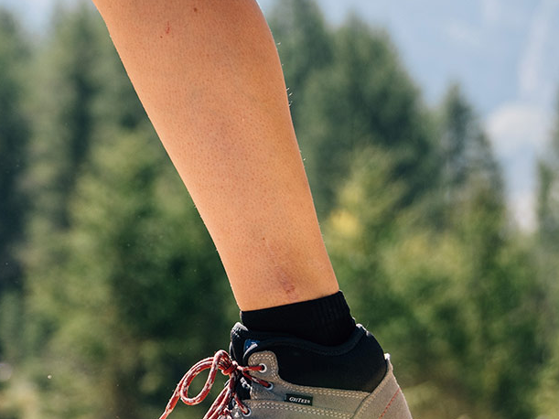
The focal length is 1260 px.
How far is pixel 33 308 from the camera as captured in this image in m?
32.2

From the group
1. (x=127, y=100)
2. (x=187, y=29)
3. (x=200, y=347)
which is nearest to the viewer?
(x=187, y=29)

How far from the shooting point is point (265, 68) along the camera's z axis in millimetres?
1384

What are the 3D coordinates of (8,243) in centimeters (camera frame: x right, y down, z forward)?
(-926, 119, 4228)

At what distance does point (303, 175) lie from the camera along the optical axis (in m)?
1.39

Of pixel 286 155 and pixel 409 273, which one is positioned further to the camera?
pixel 409 273

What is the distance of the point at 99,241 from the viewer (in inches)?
1059

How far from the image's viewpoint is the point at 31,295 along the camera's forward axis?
35341mm

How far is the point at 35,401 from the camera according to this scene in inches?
1301

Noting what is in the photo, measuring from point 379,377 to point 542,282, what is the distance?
43.8 meters

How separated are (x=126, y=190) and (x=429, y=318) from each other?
706cm

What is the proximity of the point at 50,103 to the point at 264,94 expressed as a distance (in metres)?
41.3

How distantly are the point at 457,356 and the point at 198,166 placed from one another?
90.0 feet

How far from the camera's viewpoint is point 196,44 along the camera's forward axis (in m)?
1.37

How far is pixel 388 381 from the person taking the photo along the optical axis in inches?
58.3

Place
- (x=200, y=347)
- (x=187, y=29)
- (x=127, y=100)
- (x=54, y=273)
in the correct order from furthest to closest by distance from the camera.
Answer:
(x=127, y=100)
(x=54, y=273)
(x=200, y=347)
(x=187, y=29)

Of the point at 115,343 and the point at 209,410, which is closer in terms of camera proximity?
the point at 209,410

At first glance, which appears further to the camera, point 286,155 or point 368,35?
point 368,35

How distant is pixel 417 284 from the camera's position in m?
28.2

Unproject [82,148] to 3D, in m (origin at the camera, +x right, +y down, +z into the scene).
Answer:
(-6.54, -2.02, 41.30)

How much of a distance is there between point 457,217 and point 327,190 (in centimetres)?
416

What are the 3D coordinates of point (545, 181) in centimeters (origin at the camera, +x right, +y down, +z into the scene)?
(995, -108, 5019)

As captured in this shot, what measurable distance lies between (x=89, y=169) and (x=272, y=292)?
37.7 metres
